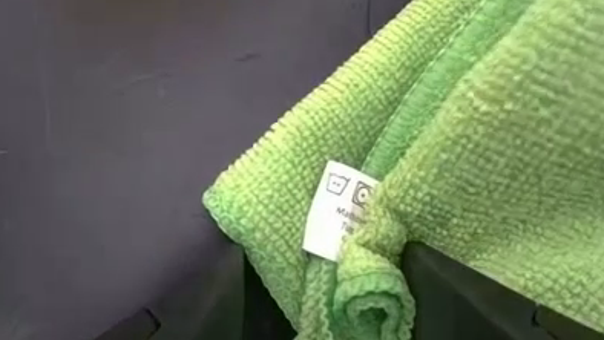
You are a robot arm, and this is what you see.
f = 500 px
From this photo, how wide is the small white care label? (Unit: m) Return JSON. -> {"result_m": 0.011}
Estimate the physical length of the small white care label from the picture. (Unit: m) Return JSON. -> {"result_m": 0.021}
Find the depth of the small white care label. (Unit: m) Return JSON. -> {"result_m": 0.108}
